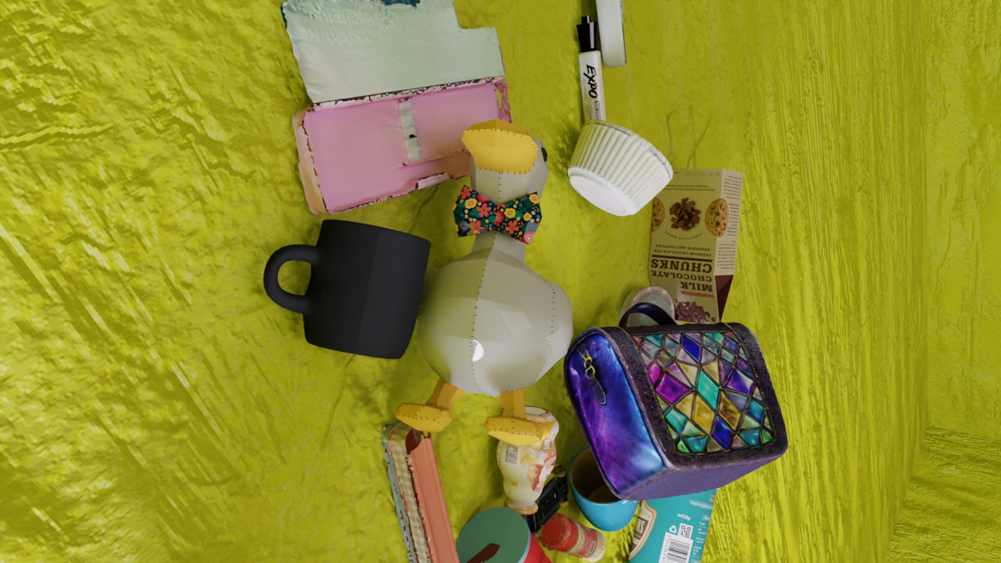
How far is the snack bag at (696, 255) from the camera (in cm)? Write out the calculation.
Opposite edges: (701, 168), (688, 322)
True size ≈ 21.0 cm
Size in pixels = √((701 - 688)² + (322 - 168)²) = 155 px
Focal length ≈ 720 px
Depth = focal length × true size / size in pixels = 720 × 21.0 / 155 = 97.5 cm
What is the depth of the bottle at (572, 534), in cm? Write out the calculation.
Opposite edges: (542, 527), (602, 556)
True size ≈ 8.1 cm
Size in pixels = √((602 - 542)² + (556 - 527)²) = 67 px
Depth = focal length × true size / size in pixels = 720 × 8.1 / 67 = 87.0 cm
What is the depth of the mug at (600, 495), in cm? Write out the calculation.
Opposite edges: (572, 458), (629, 522)
True size ≈ 10.6 cm
Size in pixels = √((629 - 572)² + (522 - 458)²) = 86 px
Depth = focal length × true size / size in pixels = 720 × 10.6 / 86 = 88.7 cm
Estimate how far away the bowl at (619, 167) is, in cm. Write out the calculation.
Opposite edges: (582, 128), (666, 186)
True size ≈ 11.4 cm
Size in pixels = √((666 - 582)² + (186 - 128)²) = 102 px
Depth = focal length × true size / size in pixels = 720 × 11.4 / 102 = 80.5 cm
